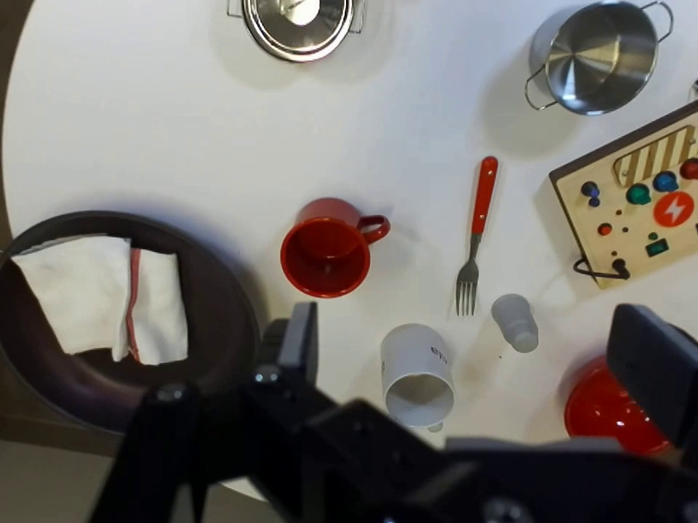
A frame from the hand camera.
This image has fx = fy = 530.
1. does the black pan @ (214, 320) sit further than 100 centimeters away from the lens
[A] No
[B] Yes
A
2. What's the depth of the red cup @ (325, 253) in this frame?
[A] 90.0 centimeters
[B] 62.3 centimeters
B
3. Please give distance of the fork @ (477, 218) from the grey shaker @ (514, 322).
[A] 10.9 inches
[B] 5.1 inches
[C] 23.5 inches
B
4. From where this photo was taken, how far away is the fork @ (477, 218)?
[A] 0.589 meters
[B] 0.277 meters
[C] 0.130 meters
A
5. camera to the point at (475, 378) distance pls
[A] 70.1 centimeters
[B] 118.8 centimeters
A
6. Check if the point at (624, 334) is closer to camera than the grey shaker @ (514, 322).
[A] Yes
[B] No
A
